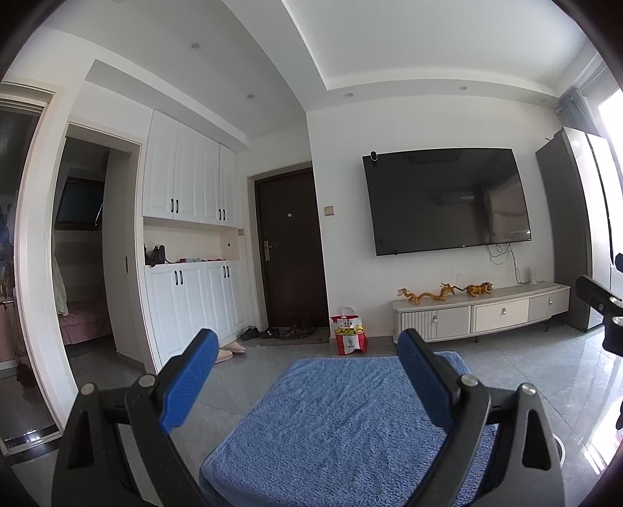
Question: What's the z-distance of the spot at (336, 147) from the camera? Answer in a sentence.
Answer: It's roughly 2.08 metres from the lens.

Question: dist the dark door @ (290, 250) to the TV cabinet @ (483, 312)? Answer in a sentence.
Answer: The distance is about 2.22 metres.

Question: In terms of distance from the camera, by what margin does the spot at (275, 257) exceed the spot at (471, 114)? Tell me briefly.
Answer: by 1.40 metres

